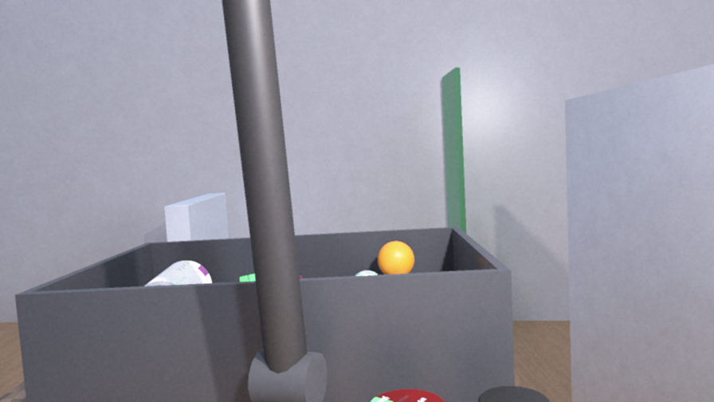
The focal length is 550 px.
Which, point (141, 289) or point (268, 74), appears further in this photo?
point (141, 289)

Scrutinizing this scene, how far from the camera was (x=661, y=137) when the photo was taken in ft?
3.143

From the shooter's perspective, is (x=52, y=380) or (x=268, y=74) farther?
(x=52, y=380)

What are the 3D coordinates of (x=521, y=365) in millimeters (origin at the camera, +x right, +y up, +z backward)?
(804, -804, -2706)

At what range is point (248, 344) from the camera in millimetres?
672

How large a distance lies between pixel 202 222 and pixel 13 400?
6.500 ft

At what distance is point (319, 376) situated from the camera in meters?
0.599

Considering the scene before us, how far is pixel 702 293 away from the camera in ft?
2.866

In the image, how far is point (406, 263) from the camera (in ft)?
3.149

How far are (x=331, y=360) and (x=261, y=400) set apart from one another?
0.112m

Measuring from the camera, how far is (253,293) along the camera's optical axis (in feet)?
2.186

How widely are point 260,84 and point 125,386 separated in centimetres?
41.7

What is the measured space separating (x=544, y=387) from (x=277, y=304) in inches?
87.22

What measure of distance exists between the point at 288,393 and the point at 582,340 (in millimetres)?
982

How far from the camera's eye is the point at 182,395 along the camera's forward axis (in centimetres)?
67.9

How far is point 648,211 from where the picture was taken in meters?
1.013

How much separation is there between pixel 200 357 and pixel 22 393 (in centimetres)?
46.6

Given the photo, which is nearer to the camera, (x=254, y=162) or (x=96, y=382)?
(x=254, y=162)

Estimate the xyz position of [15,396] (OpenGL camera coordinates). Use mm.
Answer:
(-564, -323, -915)

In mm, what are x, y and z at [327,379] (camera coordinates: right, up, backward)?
(-35, -216, -673)

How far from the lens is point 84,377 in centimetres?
68.0
